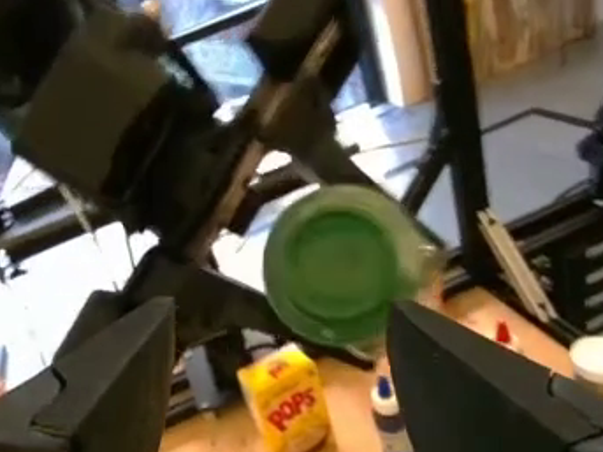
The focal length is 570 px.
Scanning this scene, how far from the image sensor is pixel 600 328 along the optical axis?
915 millimetres

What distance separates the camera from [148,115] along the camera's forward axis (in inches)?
7.02

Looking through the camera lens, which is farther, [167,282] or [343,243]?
[167,282]

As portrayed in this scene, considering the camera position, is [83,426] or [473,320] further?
[473,320]

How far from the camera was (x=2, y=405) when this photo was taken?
2.39 inches

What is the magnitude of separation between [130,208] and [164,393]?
0.434 feet

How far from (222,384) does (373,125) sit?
10.051ft

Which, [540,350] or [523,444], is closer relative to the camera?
[523,444]

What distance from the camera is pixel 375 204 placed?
162 mm

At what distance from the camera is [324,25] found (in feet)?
0.720

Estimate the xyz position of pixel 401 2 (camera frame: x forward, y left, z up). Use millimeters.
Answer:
(3483, -582, 1331)

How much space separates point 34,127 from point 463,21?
580 mm

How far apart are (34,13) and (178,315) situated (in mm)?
124

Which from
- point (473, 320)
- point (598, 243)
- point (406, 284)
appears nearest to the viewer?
point (406, 284)

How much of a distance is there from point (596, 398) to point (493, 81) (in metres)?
3.957

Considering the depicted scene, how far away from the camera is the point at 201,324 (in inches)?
8.56

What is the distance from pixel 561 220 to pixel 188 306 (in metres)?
0.785

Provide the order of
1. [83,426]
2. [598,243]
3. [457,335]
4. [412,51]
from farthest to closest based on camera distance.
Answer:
[412,51] → [598,243] → [457,335] → [83,426]

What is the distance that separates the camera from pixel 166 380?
94 mm

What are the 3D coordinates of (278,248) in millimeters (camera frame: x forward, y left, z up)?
(166, 7, -7)

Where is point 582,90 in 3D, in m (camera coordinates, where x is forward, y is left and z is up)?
(3.289, -1.505, 0.734)

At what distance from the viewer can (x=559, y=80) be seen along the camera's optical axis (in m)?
3.489

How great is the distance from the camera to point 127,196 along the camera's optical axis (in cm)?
20.4
